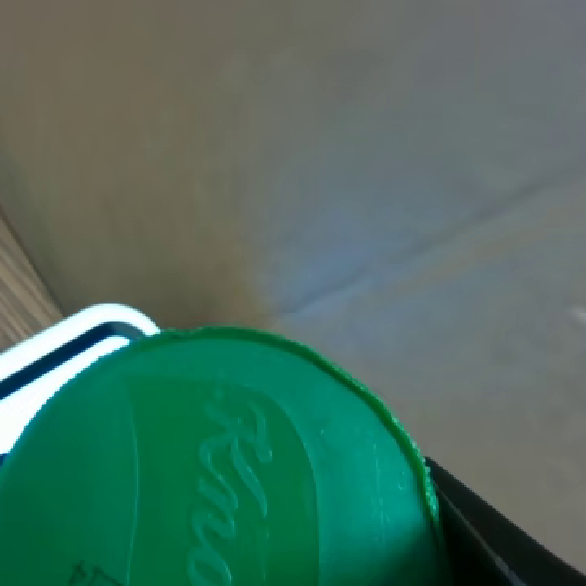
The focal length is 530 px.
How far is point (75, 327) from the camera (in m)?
0.188
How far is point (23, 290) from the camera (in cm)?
27.7
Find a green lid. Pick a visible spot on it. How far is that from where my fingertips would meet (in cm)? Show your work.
Where the fingertips would meet: at (228, 484), depth: about 9.5 cm
Green lid: at (214, 466), depth: about 7.0 cm
Ahead = object depth - fingertip depth = 7.0 - 9.5 = -2.5 cm
Right of the fingertips: about -0.2 cm
Down from the fingertips: about -1.2 cm
Distance = sqrt(ahead^2 + right^2 + down^2) = sqrt((-2.5)^2 + (-0.2)^2 + (-1.2)^2) = 2.8 cm
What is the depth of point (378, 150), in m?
0.183
